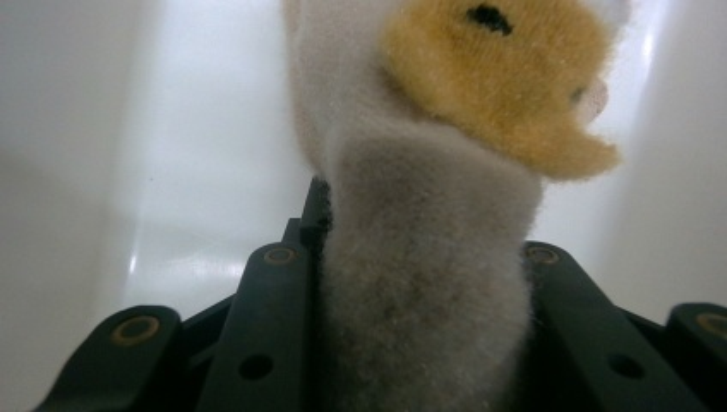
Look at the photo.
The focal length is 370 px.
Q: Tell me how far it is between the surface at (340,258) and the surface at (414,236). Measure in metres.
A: 0.016 m
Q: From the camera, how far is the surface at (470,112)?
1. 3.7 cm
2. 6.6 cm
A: 2.
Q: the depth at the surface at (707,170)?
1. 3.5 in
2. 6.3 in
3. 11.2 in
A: 2.
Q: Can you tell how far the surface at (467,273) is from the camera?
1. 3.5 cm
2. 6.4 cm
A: 2.
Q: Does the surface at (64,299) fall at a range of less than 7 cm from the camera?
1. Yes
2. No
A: 2.
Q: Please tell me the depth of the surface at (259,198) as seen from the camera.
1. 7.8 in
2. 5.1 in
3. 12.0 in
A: 2.
